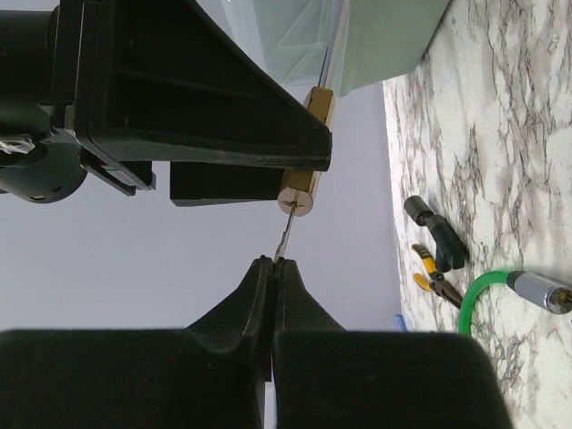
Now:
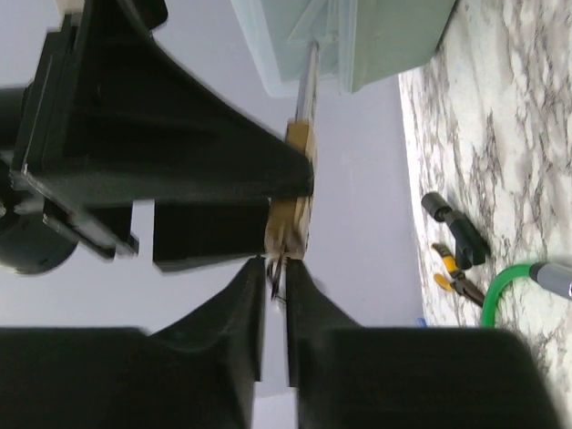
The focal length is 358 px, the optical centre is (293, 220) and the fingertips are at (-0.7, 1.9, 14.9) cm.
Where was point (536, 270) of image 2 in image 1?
[514, 279]
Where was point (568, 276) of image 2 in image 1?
[543, 286]
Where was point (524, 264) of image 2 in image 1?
[501, 271]
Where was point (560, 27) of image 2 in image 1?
[543, 53]
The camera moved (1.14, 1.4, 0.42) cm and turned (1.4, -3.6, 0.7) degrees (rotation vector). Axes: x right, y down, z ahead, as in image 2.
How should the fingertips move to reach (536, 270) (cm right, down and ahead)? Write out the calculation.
In image 1: (514, 279)
Lens distortion: small
With the camera's turn undone = (514, 279) rotated by (-1.4, 3.6, -0.7) degrees = (548, 288)
Parallax in y = 288 − 270 = 18 px
Pixels from centre = 288 − 220 = 68 px
Depth = (focal length × move down − pixels from centre × move ahead) / parallax = (358 × 1.4 − 68 × 0.42) / 18 = (501.2 − 28.56) / 18 = 472.64 / 18 = 26.3 cm
Right of the camera ≈ 18.1 cm
Down from the camera ≈ 3.8 cm
Offset = (right, down, depth) − fingertips = (18.1, 3.8, 26.3) − (-0.7, 1.9, 14.9) = (18.8, 1.9, 11.4) cm
Would the fingertips close on that exact spot? no
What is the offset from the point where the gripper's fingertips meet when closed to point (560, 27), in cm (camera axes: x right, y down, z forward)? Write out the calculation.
In image 1: (543, 53)
Lens distortion: small
With the camera's turn undone = (543, 53) rotated by (-1.4, 3.6, -0.7) degrees = (573, 53)
Parallax in y = 53 − 27 = 26 px
Pixels from centre = 53 − 220 = -167 px
Depth = (focal length × move down − pixels from centre × move ahead) / parallax = (358 × 1.4 − (-167) × 0.42) / 26 = (501.2 − (-70.14)) / 26 = 571.34 / 26 = 22.0 cm
Right of the camera ≈ 16.6 cm
Down from the camera ≈ -12.0 cm
Offset = (right, down, depth) − fingertips = (16.6, -12.0, 22.0) − (-0.7, 1.9, 14.9) = (17.3, -13.9, 7.1) cm
Would the fingertips close on that exact spot? no
